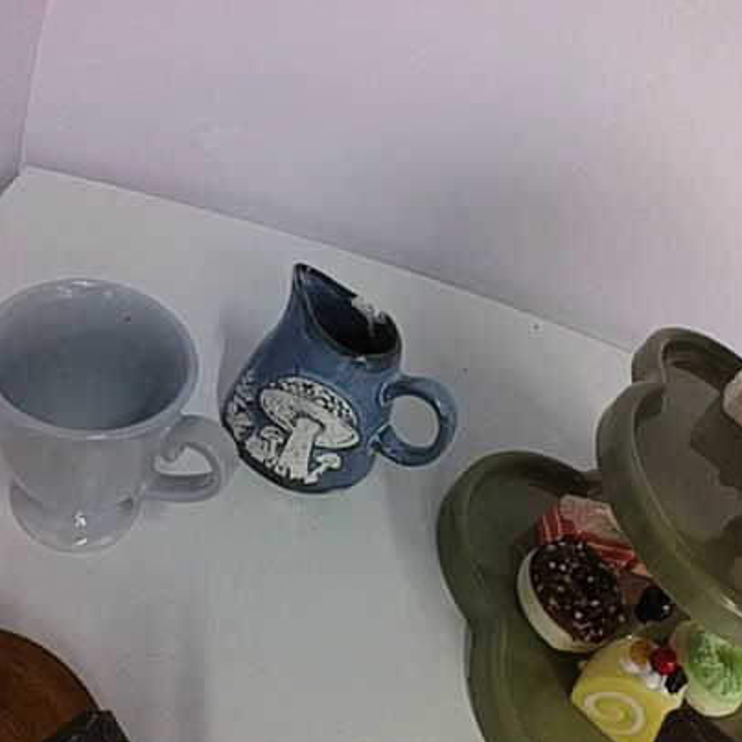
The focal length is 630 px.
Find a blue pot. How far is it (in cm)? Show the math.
Location: (310, 400)
Edge pixels: (253, 354), (441, 452)
Size in the image = √((441 - 253)² + (452 - 354)²) = 212 px
Physical size ≈ 11.1 cm
Distance = focal length · physical size / size in the image = 630 · 11.1 / 212 = 33.0 cm
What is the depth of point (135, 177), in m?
0.48
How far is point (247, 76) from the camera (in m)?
0.43
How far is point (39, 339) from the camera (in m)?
0.23
